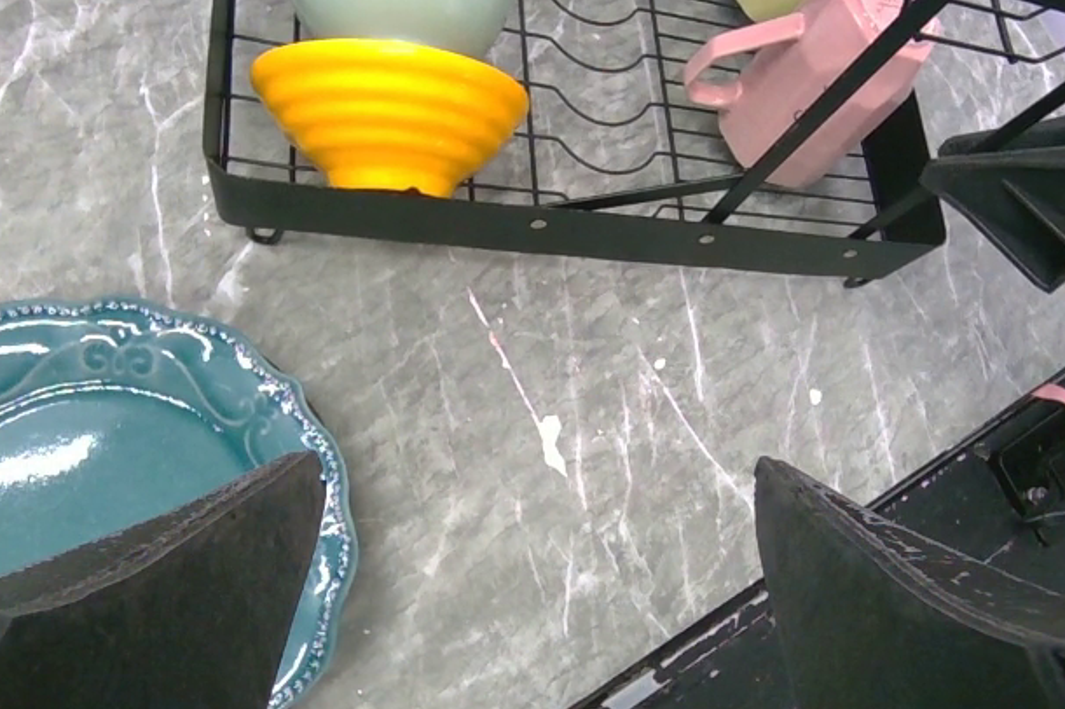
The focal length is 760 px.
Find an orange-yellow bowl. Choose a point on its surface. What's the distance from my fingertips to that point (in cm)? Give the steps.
Where the fingertips would meet: pixel (534, 474), depth ~ 14.9 cm
Orange-yellow bowl: pixel (395, 110), depth ~ 31.2 cm
Forward = object depth - fingertip depth = 31.2 - 14.9 = 16.3 cm
Right of the fingertips ~ -6.5 cm
Down from the fingertips ~ -13.2 cm
Straight-line distance = sqrt(forward**2 + right**2 + down**2) = sqrt(16.3**2 + (-6.5)**2 + (-13.2)**2) = 22.0 cm
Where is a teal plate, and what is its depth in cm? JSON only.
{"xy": [41, 425], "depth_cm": 30.4}
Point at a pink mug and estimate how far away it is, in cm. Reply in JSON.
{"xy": [805, 44], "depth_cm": 40.0}
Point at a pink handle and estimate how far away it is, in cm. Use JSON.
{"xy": [707, 93], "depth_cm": 44.9}
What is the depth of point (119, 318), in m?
0.312
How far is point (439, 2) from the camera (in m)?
0.351
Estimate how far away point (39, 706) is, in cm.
7.0
